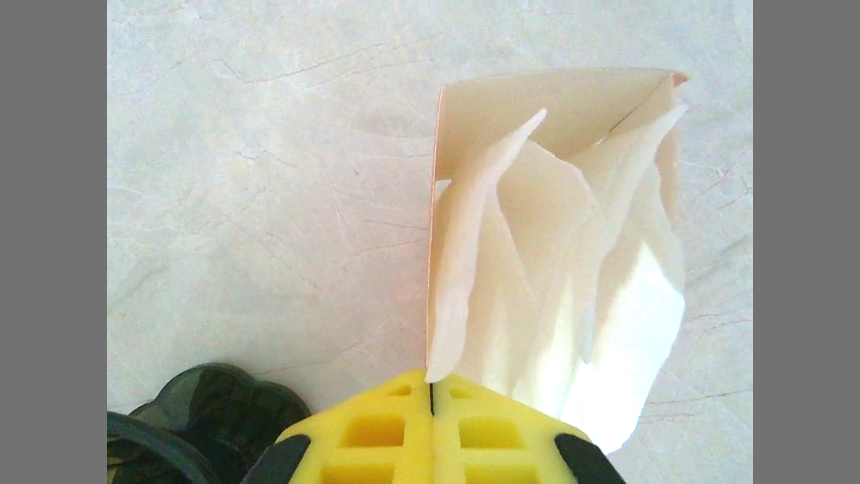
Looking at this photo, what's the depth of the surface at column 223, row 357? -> About 18.9 cm.
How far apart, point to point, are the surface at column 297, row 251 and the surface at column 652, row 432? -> About 18.7 cm.
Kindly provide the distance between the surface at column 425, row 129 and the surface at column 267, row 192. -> About 8.4 cm.
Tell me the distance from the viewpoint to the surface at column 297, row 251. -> About 19.2 cm.
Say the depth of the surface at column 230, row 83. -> About 20.0 cm.
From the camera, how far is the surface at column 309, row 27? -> About 20.1 cm.
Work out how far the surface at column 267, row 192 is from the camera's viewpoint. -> About 19.5 cm.
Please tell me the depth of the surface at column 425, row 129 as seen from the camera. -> About 19.5 cm.
